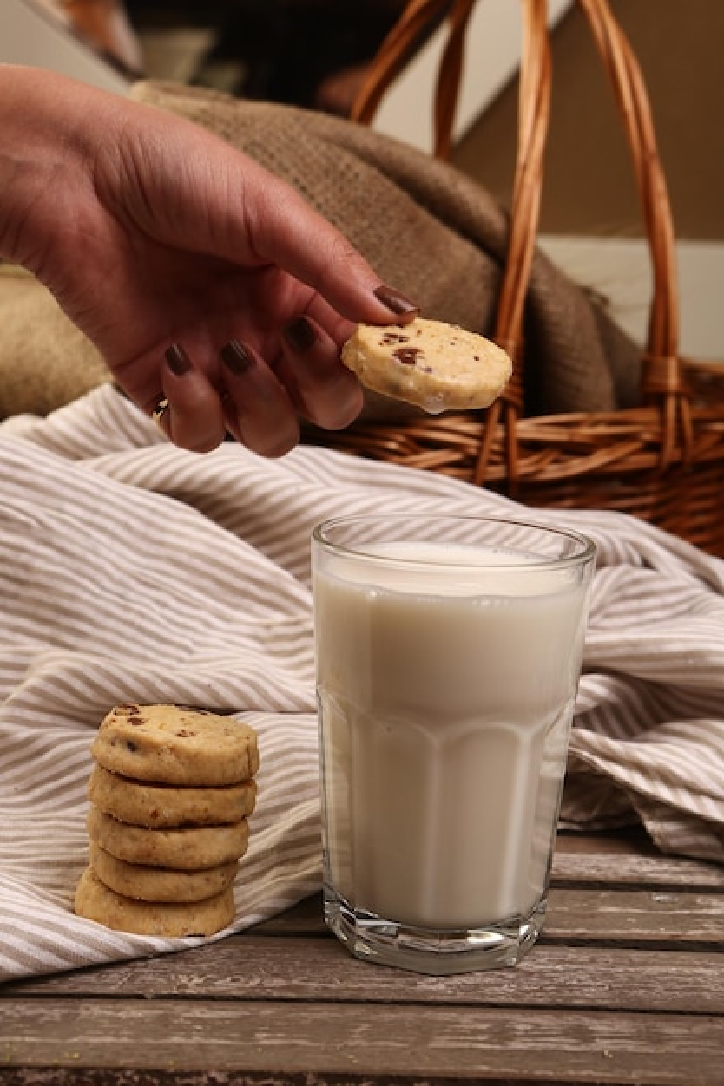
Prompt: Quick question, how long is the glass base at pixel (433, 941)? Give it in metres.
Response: 0.063

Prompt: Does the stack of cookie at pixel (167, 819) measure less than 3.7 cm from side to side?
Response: Nope.

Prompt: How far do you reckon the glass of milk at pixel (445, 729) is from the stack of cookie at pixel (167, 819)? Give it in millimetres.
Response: 89

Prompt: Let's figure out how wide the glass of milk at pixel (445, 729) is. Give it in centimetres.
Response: 7.7

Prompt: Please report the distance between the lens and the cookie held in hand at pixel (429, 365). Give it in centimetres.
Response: 61.8

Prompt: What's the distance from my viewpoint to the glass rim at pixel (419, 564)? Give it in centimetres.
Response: 59.7

